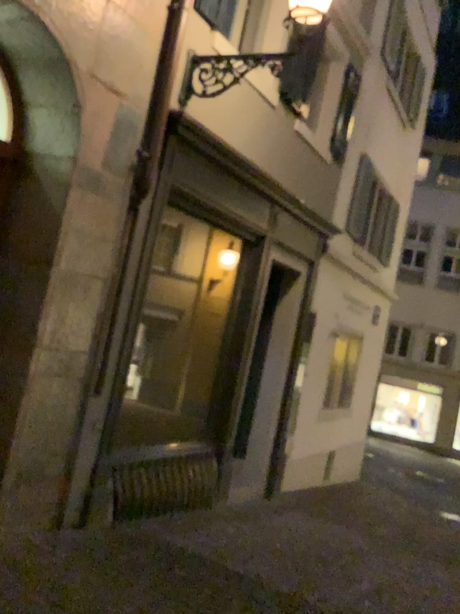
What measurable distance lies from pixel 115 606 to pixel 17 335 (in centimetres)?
176

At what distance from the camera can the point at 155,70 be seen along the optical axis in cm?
479

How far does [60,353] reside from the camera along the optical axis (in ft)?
14.7

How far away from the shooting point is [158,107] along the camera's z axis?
16.0 ft

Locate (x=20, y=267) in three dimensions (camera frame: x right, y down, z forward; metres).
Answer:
(-1.38, -0.26, 4.36)

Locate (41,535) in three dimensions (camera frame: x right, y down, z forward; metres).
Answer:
(-1.20, 1.46, 4.30)

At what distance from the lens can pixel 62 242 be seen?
4321 mm

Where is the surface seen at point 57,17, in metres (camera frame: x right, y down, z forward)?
(-1.04, -1.73, 3.92)

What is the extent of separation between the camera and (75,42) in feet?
13.5

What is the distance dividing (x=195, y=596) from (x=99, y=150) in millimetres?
2922

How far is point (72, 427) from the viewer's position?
4.70 metres

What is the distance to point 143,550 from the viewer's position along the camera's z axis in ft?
15.1

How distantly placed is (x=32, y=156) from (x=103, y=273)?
3.05ft

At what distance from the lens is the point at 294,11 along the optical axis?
4.76 metres

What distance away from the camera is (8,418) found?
4.26 meters
